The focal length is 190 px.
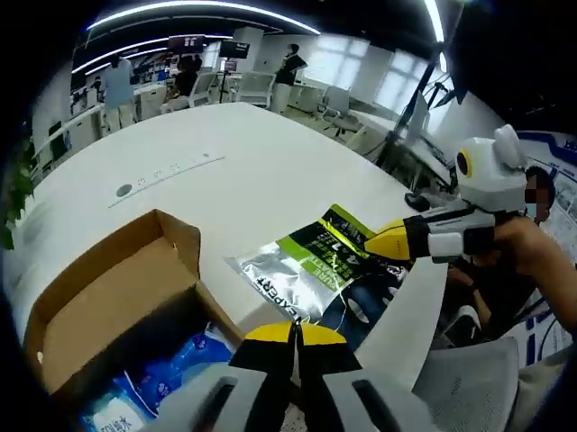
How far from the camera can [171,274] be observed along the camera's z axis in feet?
0.433

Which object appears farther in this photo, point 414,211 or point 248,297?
point 414,211

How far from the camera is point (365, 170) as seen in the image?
1.805ft

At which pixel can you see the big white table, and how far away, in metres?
(270,162), 0.431 metres

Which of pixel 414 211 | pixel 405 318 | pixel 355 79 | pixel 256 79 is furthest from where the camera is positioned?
pixel 355 79

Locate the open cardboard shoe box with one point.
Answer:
(109, 298)

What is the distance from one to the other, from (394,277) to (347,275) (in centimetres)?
5.3

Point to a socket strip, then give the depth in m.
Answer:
(168,168), 0.334 m

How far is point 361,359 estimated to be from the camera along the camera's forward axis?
0.189 metres

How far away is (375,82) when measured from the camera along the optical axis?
2822 millimetres

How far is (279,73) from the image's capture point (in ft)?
7.185

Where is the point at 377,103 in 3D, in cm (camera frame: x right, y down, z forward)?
(171.4, -282.2, 308.3)

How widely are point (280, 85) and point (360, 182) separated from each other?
3.106 m

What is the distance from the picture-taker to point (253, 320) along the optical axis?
0.646 ft

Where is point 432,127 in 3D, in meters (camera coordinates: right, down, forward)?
(2.807, -2.233, 2.727)

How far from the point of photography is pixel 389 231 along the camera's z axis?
0.165 meters

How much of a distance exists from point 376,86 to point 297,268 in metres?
4.516

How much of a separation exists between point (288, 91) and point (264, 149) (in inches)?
124.68

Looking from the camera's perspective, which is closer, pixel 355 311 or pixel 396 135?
pixel 355 311

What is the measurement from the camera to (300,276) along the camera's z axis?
0.509 feet
